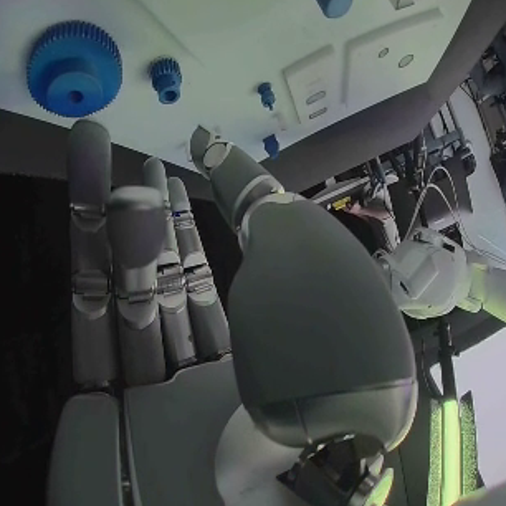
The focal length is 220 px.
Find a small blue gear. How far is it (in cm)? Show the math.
Pixel: (167, 80)
Endpoints: (162, 60), (172, 103)
Span in pixels = sqrt((172 - 162)**2 + (103 - 60)**2) = 44 px
Physical span ~ 2.6 cm
Distance from the camera = focal length * physical span / span in pixels = 220 * 2.6 / 44 = 13.0 cm
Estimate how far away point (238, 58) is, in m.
0.156
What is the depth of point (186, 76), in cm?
15.6
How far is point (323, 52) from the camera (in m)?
0.167
